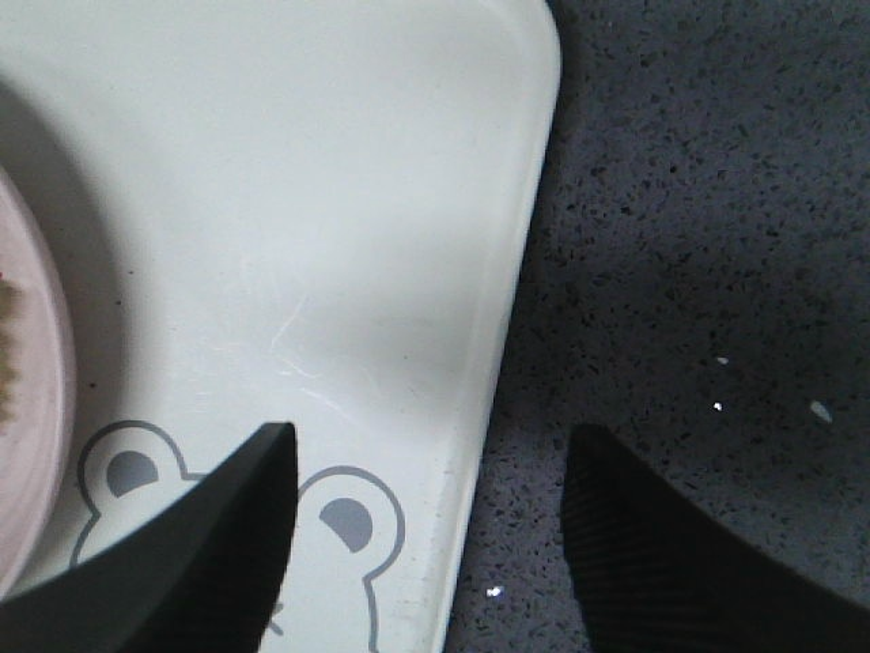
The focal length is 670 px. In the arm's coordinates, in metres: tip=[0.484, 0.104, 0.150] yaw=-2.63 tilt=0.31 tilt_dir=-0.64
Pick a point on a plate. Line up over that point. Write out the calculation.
Plate: pixel (37, 397)
Where the gripper would land: (462, 380)
Offset right in the image ≈ -0.129 m
Offset up in the image ≈ -0.010 m
Image right, in the arm's axes = (cos(yaw), sin(yaw)) = (cos(-2.63), sin(-2.63)) = (-0.872, -0.490)
Image up, in the arm's axes = (-sin(yaw), cos(yaw)) = (0.490, -0.872)
Move = offset right · image right + offset up · image up = -0.129 · (-0.872, -0.490) + (-0.010) · (0.490, -0.872) = (0.108, 0.072) m
Target = tip + move = (0.484, 0.104) + (0.108, 0.072) = (0.592, 0.176) m
Distance to move = √(0.108² + 0.072²) = 0.130 m
Lined up before the move (within 0.02 m)? 0.130 ≥ 0.02, so no
